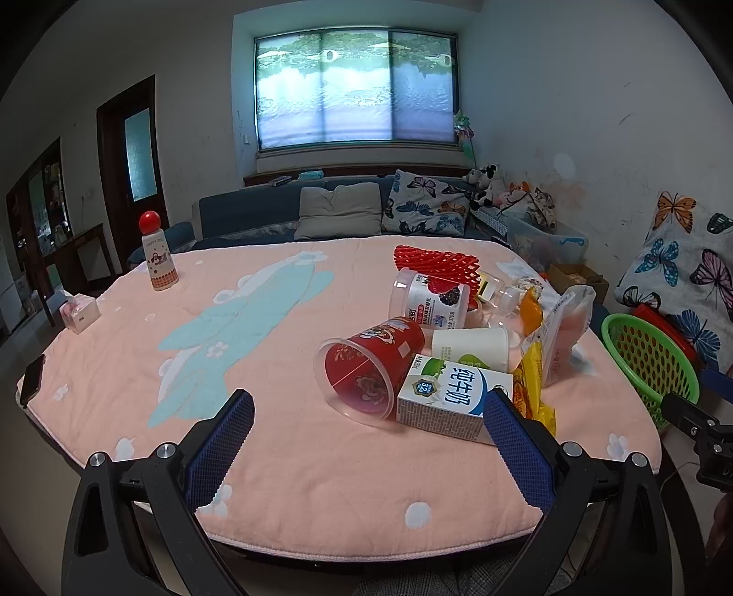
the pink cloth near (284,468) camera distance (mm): 225
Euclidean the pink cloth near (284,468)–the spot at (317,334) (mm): 210
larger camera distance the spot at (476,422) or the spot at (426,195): spot at (426,195)
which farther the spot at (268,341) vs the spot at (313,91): spot at (313,91)
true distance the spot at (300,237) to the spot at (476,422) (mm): 1797
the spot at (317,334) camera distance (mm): 403
